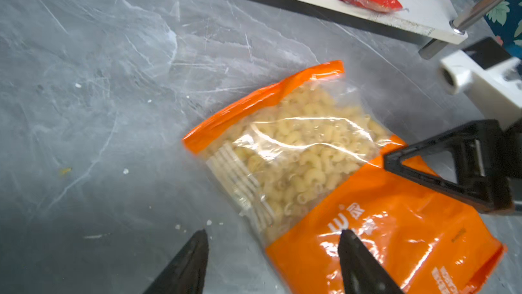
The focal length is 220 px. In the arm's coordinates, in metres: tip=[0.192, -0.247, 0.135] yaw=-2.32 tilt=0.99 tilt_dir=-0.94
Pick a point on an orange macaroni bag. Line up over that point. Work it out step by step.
Orange macaroni bag: pixel (291, 148)
Going straight down, the gripper lands at: (235, 245)
Gap right in the picture: about 0.042 m
Gap up in the picture: about 0.078 m
Picture right, in the arm's axes = (cos(yaw), sin(yaw)) = (cos(-2.32), sin(-2.32)) = (-0.681, -0.732)
Picture up, in the arm's axes = (-sin(yaw), cos(yaw)) = (0.732, -0.681)
Move = gap right * picture right + gap up * picture up = 0.042 * (-0.681, -0.732) + 0.078 * (0.732, -0.681) = (0.028, -0.084) m
New position = tip + move = (0.192, -0.247) + (0.028, -0.084) = (0.220, -0.331) m
Length of the move = sqrt(0.028^2 + (-0.084)^2) = 0.089 m
Lined up already (within 0.02 m)? 0.089 >= 0.02, so no
